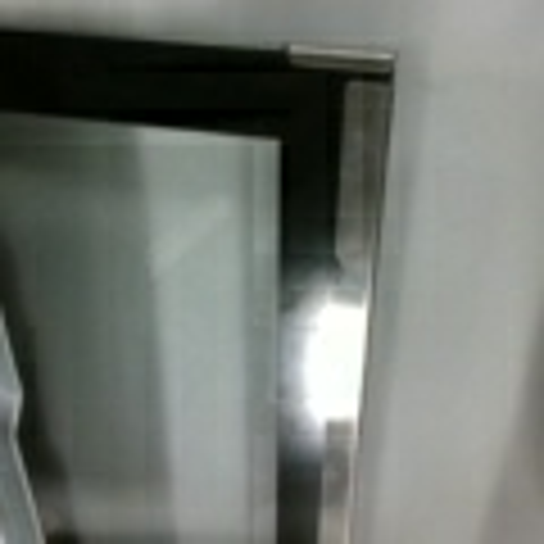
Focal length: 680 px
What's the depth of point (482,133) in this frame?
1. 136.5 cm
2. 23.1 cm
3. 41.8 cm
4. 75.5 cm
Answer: 2
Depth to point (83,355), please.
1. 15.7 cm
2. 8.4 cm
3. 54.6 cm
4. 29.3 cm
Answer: 4
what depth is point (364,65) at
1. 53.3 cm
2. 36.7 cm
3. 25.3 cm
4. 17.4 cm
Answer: 4
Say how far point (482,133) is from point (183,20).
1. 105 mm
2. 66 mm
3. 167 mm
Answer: 1
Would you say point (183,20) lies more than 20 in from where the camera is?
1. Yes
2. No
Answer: 2
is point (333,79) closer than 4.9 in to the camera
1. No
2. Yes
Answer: 1
